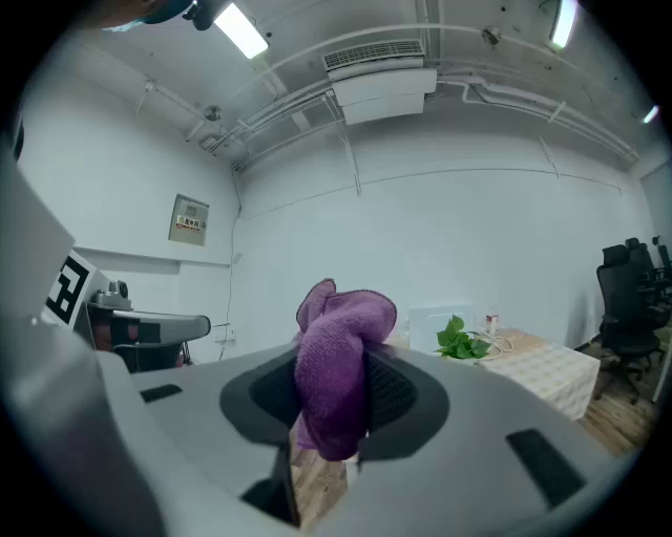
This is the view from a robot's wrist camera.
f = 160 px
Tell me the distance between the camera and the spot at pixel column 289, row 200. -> 1.80 m
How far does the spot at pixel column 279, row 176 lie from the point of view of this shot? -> 1.89 m
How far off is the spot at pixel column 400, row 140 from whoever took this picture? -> 1.41 m
